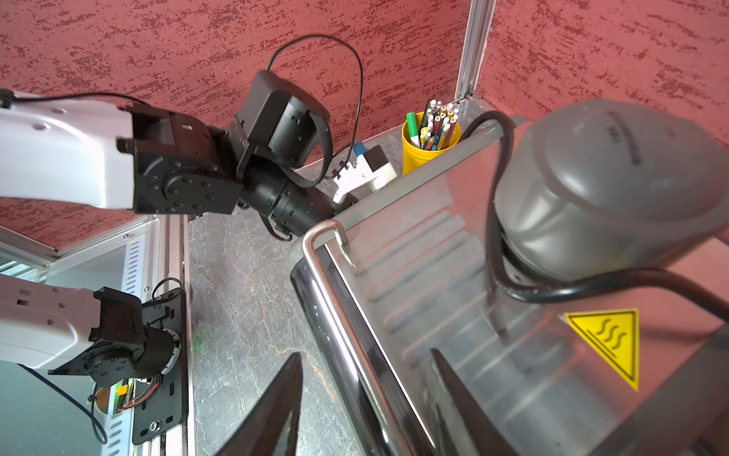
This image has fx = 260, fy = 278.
Looking through the camera, pixel (x=390, y=35) is about 50.8 cm away.
Pixel (x=141, y=247) sits deeper in the scene than pixel (x=60, y=191), by 36.3 cm.
Pixel (x=397, y=242) and pixel (x=141, y=247) are 61.0 cm apart.
Of pixel (x=245, y=83) and pixel (x=552, y=127), the one with the larger depth is pixel (x=245, y=83).
